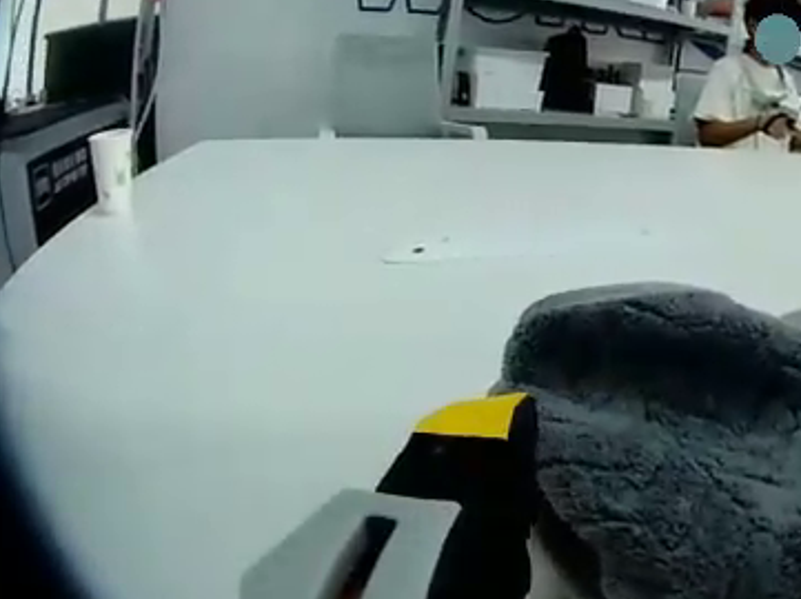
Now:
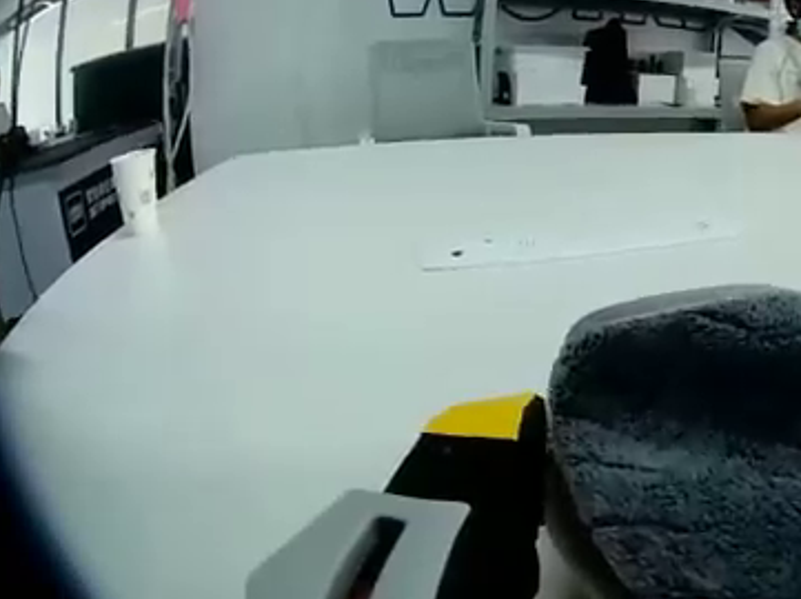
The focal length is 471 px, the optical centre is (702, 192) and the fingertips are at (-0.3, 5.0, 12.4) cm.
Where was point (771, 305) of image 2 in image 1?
[686, 299]
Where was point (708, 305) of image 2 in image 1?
[635, 296]
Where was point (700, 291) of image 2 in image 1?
[629, 285]
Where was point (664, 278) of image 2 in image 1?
[603, 274]
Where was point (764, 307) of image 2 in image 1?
[680, 301]
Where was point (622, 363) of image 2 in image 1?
[564, 340]
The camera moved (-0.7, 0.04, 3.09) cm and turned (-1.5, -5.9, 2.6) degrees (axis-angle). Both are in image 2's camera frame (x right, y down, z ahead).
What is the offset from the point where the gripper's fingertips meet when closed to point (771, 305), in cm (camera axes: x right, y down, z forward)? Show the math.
In image 1: (686, 299)
Lens distortion: small
Corrected for the turn = (686, 299) rotated by (1.5, 5.9, -2.6) degrees = (739, 286)
Parallax in x = 739 - 771 = -32 px
Pixels from centre = 739 - 702 = 37 px
Depth = (focal length * move right - pixels from centre * move ahead) / parallax = (471 * (-0.7) - 37 * 3.09) / (-32) = (-329.7 - 114.33) / (-32) = -444.03 / (-32) = 13.9 cm
Right of the camera = (x - centre x) * depth / focal length = (771 - 702) * 13.9 / 471 = 2.0 cm
Down from the camera = (y - centre y) * depth / focal length = (305 - 192) * 13.9 / 471 = 3.3 cm
Offset = (right, down, depth) - fingertips = (2.0, 3.3, 13.9) - (-0.3, 5.0, 12.4) = (2.3, -1.7, 1.5) cm
Between the fingers? maybe
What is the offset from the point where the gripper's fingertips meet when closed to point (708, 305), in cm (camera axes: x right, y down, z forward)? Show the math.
In image 1: (635, 296)
Lens distortion: too large to triangulate
Estimated depth: about 13.0 cm
Right of the camera = (x - centre x) * depth / focal length = (708 - 702) * 13.0 / 471 = 0.2 cm
Down from the camera = (y - centre y) * depth / focal length = (305 - 192) * 13.0 / 471 = 3.1 cm
Offset = (right, down, depth) - fingertips = (0.2, 3.1, 13.0) - (-0.3, 5.0, 12.4) = (0.5, -1.9, 0.6) cm
Between the fingers? no
